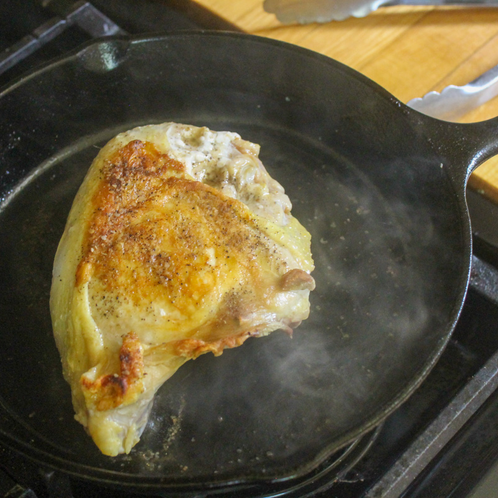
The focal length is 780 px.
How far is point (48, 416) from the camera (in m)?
0.43
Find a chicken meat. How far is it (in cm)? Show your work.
Pixel: (169, 269)
Edges: (79, 421), (245, 141)
Span in pixels = sqrt((245 - 79)**2 + (421 - 141)**2) = 326 px
Actual span ~ 17.0 cm
Depth = focal length * actual span / span in pixels = 780 * 17.0 / 326 = 40.7 cm
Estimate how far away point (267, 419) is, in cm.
42.4
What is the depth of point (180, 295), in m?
0.40
